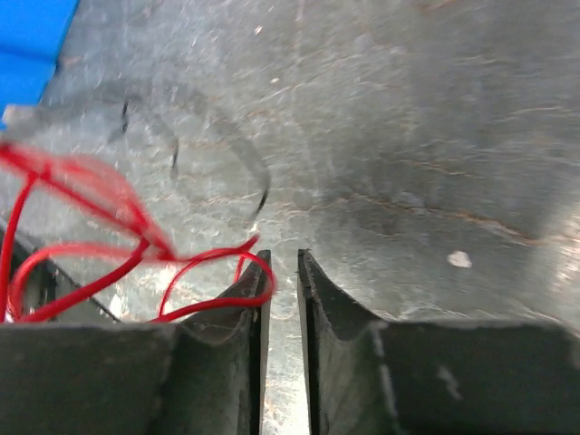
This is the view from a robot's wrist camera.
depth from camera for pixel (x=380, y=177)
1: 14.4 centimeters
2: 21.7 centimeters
1
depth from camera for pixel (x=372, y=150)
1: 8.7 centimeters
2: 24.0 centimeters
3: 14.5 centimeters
3
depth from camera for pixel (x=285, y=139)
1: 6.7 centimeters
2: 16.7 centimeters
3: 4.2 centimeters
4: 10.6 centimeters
2
